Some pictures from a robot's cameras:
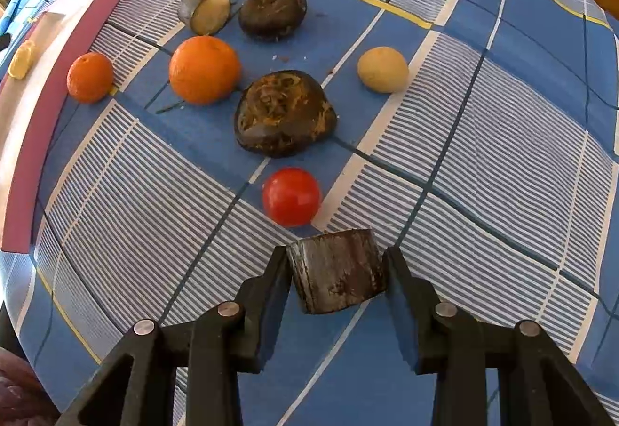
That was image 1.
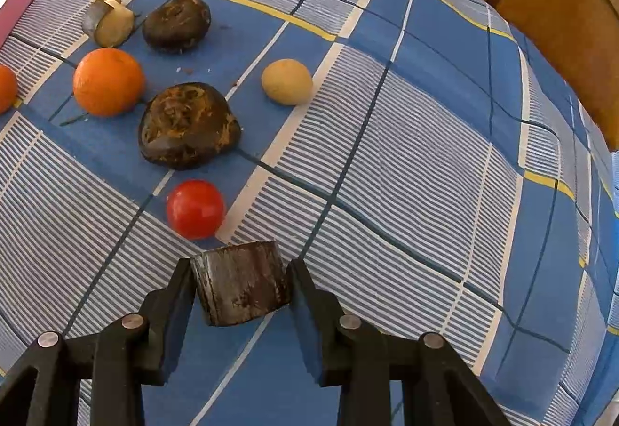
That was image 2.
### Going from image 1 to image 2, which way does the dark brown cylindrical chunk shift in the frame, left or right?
left

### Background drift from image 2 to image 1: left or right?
right

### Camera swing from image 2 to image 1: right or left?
left

